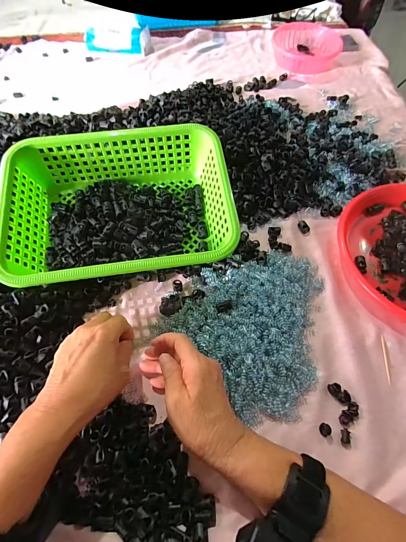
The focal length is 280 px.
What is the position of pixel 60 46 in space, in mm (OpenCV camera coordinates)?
(-416, -655, 823)

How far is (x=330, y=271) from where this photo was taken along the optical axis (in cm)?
41.4

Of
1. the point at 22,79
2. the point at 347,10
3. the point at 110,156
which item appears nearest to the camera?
the point at 110,156

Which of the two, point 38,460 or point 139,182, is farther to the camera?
point 139,182

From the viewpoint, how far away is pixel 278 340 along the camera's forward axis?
13.70 inches

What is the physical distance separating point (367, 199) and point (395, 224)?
57 millimetres

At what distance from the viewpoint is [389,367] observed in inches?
13.77

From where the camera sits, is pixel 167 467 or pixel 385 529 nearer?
pixel 385 529

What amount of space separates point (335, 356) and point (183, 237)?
0.26 metres

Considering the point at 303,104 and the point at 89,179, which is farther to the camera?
the point at 303,104

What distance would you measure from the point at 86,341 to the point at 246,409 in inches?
7.60

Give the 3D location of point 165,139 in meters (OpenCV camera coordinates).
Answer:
(-0.056, -0.198, 0.423)

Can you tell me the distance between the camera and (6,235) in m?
0.35

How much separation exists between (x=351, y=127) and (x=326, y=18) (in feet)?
2.01

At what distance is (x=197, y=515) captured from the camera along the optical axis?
271 millimetres

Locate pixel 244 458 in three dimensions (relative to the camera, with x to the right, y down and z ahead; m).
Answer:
(0.038, 0.168, 0.253)

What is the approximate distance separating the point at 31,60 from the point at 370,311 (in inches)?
40.77

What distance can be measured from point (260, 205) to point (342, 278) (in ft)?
0.57

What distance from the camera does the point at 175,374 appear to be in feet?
0.97

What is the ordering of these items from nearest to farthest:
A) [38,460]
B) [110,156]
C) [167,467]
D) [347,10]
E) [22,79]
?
[38,460]
[167,467]
[110,156]
[22,79]
[347,10]

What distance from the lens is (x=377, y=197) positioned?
46.3 cm

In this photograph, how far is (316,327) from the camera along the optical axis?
375 mm

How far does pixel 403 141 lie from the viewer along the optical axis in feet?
1.86
